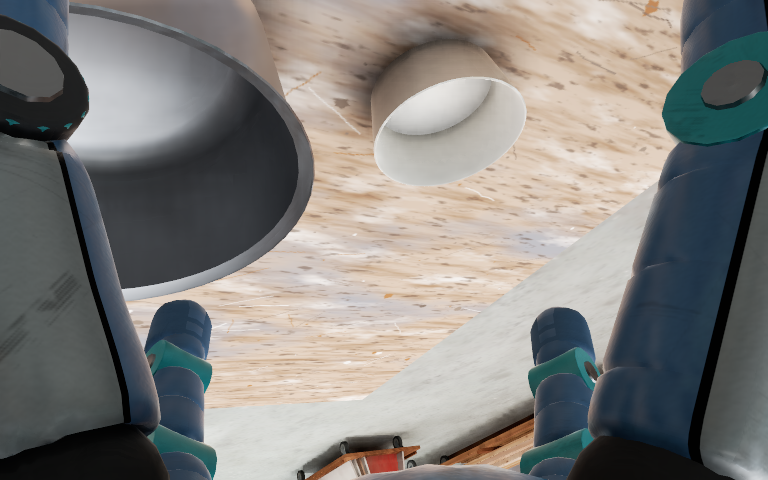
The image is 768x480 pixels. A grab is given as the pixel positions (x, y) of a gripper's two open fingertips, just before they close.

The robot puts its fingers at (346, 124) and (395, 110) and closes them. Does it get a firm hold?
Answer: Yes

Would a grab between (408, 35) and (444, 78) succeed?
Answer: Yes

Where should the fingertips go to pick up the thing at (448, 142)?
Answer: [[475, 100], [535, 91]]

